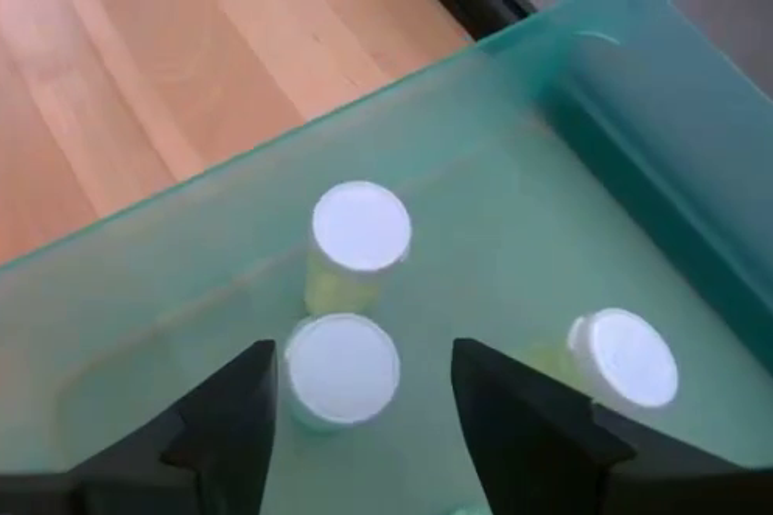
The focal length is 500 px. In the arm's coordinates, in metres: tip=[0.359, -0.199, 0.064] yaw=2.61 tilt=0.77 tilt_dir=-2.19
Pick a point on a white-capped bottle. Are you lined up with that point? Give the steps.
White-capped bottle: at (342, 369)
Where the gripper would land if lowered vertically: (375, 368)
Offset right in the picture ≈ -0.007 m
Offset up in the picture ≈ 0.000 m
Picture right, in the arm's axes = (cos(yaw), sin(yaw)) = (cos(2.61), sin(2.61)) = (-0.862, 0.507)
Picture up, in the arm's axes = (-sin(yaw), cos(yaw)) = (-0.507, -0.862)
Move = offset right × picture right + offset up × picture up = -0.007 × (-0.862, 0.507) + 0.000 × (-0.507, -0.862) = (0.006, -0.004) m
Target = tip + move = (0.359, -0.199) + (0.006, -0.004) = (0.365, -0.203) m
Distance to move = √(0.006² + (-0.004)²) = 0.007 m
Lined up (within 0.02 m)? 0.007 < 0.02, so yes
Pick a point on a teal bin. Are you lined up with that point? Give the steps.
Teal bin: at (640, 173)
Where the gripper would land if lowered vertically: (375, 368)
Offset right in the picture ≈ 0.120 m
Offset up in the picture ≈ 0.094 m
Picture right, in the arm's axes = (cos(yaw), sin(yaw)) = (cos(2.61), sin(2.61)) = (-0.862, 0.507)
Picture up, in the arm's axes = (-sin(yaw), cos(yaw)) = (-0.507, -0.862)
Move = offset right × picture right + offset up × picture up = 0.120 × (-0.862, 0.507) + 0.094 × (-0.507, -0.862) = (-0.151, -0.020) m
Target = tip + move = (0.359, -0.199) + (-0.151, -0.020) = (0.208, -0.219) m
Distance to move = √((-0.151)² + (-0.020)²) = 0.152 m
Lined up (within 0.02 m)? 0.152 ≥ 0.02, so no
